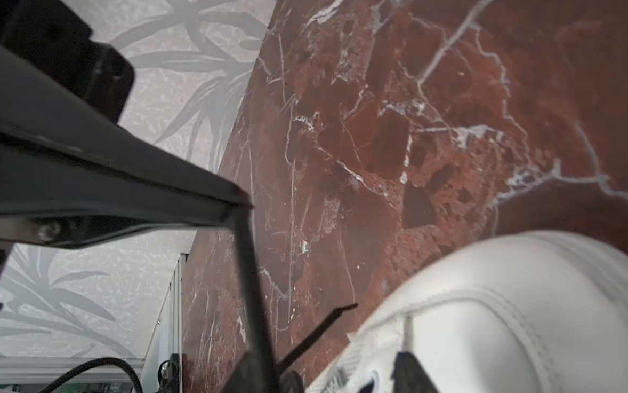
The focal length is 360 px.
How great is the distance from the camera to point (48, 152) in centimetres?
8.6

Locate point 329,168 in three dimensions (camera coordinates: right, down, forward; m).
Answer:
(0.013, -0.022, 0.295)

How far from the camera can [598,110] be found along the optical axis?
126 mm

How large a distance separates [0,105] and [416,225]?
17.5 cm

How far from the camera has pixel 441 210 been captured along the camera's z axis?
184mm

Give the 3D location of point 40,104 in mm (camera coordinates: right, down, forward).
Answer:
(-64, -21, 85)

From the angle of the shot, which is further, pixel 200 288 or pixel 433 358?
pixel 200 288

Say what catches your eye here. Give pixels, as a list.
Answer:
- black lace [254, 282]

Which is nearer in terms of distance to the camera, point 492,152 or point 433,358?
point 433,358

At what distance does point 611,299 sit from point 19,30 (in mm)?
187

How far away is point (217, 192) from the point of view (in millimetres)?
91

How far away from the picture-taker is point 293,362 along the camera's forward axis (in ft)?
0.911

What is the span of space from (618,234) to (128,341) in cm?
94.6

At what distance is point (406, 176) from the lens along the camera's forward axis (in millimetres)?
211

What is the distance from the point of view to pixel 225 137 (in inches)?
27.27

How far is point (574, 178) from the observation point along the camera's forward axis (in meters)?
0.131

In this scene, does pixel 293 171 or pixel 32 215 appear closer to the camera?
pixel 32 215

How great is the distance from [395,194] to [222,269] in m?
0.343
